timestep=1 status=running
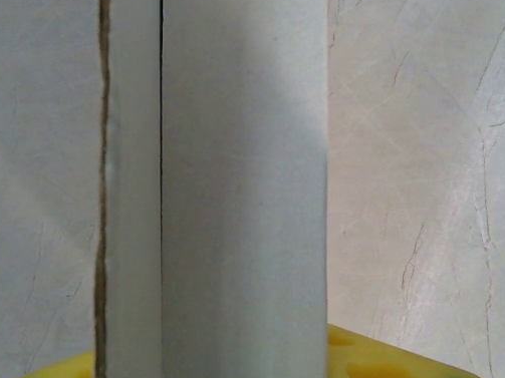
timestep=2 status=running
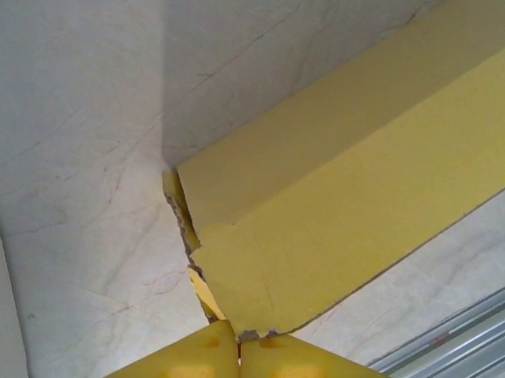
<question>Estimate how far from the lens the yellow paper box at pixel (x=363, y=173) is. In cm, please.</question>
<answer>~10.0 centimetres</answer>
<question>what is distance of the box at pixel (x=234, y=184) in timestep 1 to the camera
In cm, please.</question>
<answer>~6.0 centimetres</answer>
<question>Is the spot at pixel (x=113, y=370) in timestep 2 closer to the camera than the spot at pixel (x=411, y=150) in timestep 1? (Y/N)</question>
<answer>N</answer>
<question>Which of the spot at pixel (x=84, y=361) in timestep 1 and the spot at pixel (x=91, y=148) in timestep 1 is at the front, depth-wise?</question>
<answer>the spot at pixel (x=84, y=361) in timestep 1</answer>
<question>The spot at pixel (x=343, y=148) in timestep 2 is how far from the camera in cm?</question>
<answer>~10.4 centimetres</answer>
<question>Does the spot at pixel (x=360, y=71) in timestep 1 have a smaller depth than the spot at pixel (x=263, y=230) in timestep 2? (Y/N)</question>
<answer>N</answer>
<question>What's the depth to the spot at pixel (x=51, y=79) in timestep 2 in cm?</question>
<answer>~19.1 centimetres</answer>
